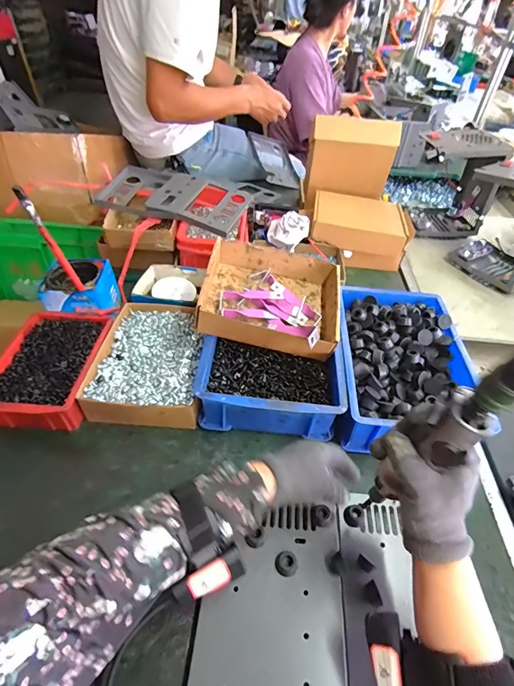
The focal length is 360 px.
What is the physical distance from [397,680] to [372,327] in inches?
17.06

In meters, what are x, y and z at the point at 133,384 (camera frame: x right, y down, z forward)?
(-0.182, 0.062, 0.546)

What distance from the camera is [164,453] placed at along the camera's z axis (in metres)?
0.498

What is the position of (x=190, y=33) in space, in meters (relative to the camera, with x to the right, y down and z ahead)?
(-0.150, -0.706, 0.852)

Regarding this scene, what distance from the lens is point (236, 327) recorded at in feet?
1.738

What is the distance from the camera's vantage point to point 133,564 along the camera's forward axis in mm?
295

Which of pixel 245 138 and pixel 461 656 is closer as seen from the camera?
pixel 461 656

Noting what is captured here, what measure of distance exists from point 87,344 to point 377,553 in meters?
0.504

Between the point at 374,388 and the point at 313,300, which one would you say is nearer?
the point at 374,388

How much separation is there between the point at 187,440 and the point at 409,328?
389 millimetres

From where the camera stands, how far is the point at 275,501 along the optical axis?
0.367 m

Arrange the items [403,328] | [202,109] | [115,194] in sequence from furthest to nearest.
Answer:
1. [202,109]
2. [115,194]
3. [403,328]

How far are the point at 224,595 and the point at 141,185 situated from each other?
816 millimetres

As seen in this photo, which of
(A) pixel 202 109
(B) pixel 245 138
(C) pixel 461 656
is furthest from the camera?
(B) pixel 245 138

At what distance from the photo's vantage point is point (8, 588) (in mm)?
258

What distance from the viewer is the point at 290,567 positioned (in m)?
0.390

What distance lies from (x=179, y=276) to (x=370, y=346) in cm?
42.9

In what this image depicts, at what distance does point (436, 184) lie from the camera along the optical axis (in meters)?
1.483

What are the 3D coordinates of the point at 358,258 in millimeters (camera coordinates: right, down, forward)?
(238, -195, 831)

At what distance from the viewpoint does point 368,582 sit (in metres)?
0.379

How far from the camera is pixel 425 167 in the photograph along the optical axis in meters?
1.465

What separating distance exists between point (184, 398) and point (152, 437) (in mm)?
82
